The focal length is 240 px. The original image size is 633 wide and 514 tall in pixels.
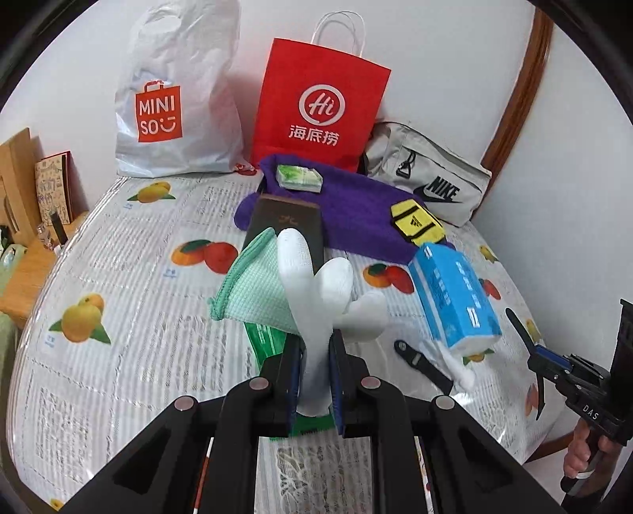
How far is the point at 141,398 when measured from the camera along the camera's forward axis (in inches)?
5.84

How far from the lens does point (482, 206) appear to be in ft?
2.244

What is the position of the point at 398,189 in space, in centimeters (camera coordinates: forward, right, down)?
(48.3, 18.7, -18.4)

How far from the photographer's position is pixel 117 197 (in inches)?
11.64

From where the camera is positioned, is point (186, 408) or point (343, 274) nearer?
point (186, 408)

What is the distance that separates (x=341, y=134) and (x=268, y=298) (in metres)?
0.427

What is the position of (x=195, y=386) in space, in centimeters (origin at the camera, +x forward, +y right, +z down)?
(17.4, -10.0, 9.5)

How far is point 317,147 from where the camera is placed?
1.439 ft

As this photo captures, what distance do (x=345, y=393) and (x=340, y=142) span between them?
0.476 meters

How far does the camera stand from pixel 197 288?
0.793 feet

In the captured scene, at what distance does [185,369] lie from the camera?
18.1 cm

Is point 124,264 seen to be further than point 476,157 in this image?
No

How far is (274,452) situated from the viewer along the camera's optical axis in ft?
0.512

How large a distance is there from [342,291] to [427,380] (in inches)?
7.41

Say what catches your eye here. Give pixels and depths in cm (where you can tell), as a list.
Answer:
- dark box [285,225]
- white Miniso bag [178,99]: 24.5 cm
- white glove [321,293]: 12.6 cm
- fruit-print tablecloth [119,277]: 21.5 cm
- purple towel [356,210]: 42.6 cm
- yellow pouch [417,223]: 40.9 cm

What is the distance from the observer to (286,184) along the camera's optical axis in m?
0.387

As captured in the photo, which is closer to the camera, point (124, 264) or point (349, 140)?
point (124, 264)

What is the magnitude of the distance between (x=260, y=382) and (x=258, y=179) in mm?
418
